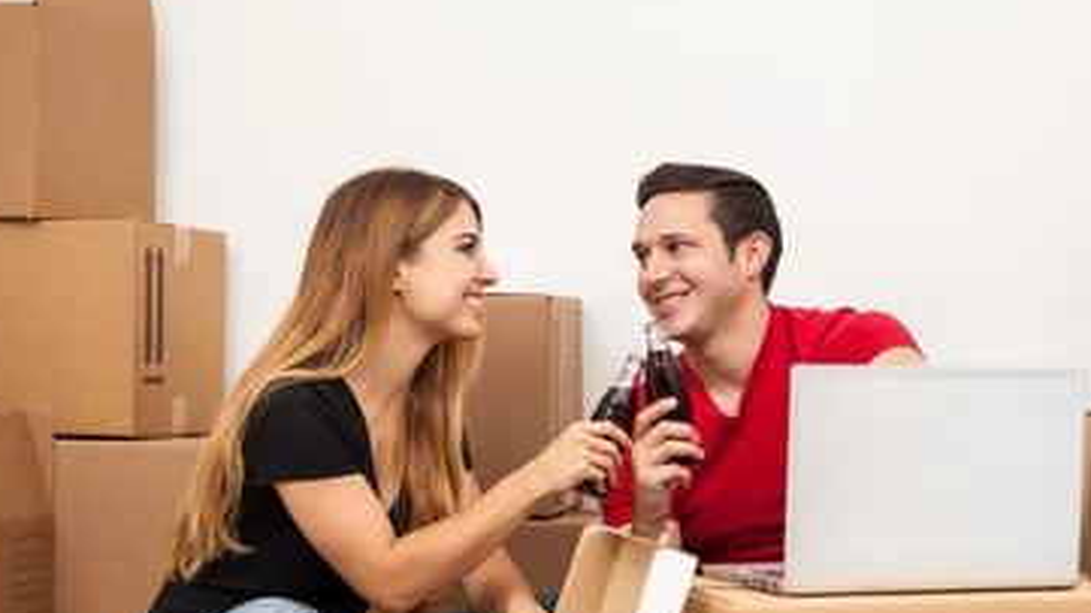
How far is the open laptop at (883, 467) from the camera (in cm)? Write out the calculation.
Edge pixels: (722, 567), (1079, 565)
True span ≈ 35.0 cm
Apparent span = √((1079 − 722)² + (567 − 565)²) = 357 px
Focal length ≈ 2230 px
Distance = focal length × true span / apparent span = 2230 × 35.0 / 357 = 218.6 cm
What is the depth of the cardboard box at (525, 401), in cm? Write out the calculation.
Edge pixels: (492, 292), (492, 483)
True span ≈ 28.1 cm
Apparent span = 483 − 292 = 191 px
Distance = focal length × true span / apparent span = 2230 × 28.1 / 191 = 328.1 cm
